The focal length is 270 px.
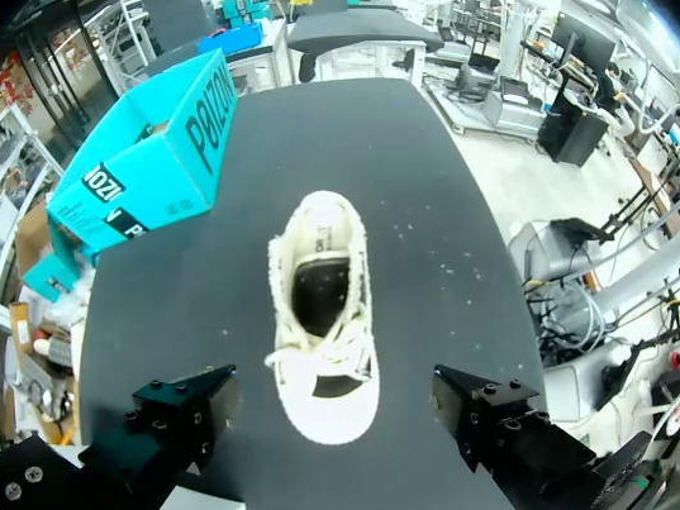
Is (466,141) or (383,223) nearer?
(383,223)

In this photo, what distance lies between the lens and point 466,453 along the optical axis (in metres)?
0.063

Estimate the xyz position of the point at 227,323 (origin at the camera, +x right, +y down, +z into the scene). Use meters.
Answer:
(-0.131, 0.077, 0.283)

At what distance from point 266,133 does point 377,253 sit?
0.323 metres

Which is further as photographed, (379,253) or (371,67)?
(371,67)

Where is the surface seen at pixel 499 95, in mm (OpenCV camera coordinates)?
(1101, -1136, 1372)

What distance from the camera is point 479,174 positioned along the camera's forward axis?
1.451 m

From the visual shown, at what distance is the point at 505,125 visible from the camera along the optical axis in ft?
4.989

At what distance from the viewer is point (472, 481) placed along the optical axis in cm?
18.5

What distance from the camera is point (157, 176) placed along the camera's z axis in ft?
0.925

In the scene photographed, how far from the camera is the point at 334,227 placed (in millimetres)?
302

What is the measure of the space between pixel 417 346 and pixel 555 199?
1888 mm

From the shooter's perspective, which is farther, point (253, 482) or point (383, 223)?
point (383, 223)

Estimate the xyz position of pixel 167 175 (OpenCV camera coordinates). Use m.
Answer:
(-0.223, -0.110, 0.287)

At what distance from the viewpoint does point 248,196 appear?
376 mm

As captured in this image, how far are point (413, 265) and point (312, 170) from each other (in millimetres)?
211

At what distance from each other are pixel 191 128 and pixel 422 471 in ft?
1.691

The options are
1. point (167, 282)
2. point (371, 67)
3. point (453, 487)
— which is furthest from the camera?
point (371, 67)

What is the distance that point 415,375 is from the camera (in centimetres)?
25.2

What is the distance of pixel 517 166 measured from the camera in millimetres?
1526

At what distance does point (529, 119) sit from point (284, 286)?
221.7cm

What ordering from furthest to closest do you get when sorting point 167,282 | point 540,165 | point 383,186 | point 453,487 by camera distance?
point 540,165 > point 383,186 > point 167,282 > point 453,487

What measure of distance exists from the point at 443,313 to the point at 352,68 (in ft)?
8.288
